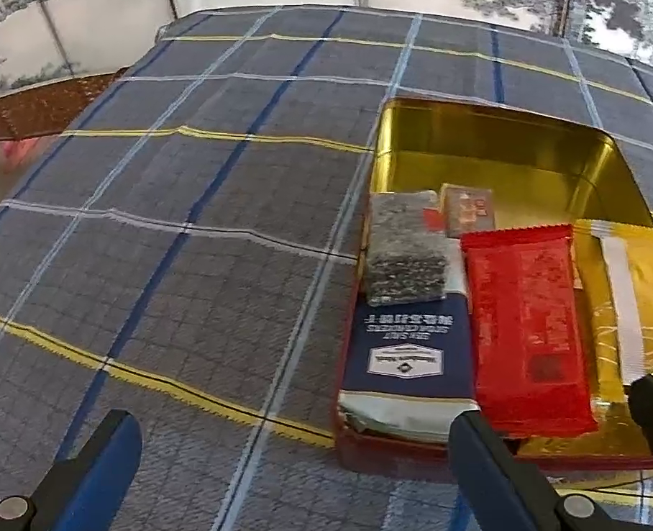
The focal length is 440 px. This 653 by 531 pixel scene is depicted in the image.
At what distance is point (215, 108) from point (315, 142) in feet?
0.392

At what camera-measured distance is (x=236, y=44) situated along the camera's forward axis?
499 mm

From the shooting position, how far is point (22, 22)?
1.065 metres

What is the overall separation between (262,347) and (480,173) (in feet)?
0.669

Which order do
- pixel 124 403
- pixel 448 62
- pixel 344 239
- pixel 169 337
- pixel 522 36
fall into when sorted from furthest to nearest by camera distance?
pixel 522 36 → pixel 448 62 → pixel 344 239 → pixel 169 337 → pixel 124 403

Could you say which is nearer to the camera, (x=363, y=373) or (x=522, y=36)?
(x=363, y=373)

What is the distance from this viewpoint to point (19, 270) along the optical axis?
285mm

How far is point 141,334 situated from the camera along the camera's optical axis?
243mm

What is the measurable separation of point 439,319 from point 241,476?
0.386ft

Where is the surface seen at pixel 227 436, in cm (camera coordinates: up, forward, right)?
(-8.4, 20.4, -4.8)

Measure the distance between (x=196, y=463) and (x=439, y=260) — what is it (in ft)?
0.489

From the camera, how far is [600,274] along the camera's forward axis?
0.593 ft

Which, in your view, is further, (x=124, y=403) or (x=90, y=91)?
(x=90, y=91)

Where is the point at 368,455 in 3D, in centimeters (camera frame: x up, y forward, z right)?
(-7.4, 16.2, 1.7)

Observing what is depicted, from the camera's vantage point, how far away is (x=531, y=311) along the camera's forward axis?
0.587ft

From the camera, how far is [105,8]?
1029mm

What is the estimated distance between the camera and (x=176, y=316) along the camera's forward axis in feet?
0.819

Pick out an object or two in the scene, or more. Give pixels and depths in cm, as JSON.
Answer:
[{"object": "navy packet", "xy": [404, 361], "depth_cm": 17.3}, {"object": "red packet", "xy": [523, 332], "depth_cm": 17.4}, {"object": "yellow packet", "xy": [648, 310], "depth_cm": 16.2}, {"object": "small orange packet", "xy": [469, 209], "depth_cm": 25.8}, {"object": "grey speckled block", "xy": [404, 246], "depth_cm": 19.1}]
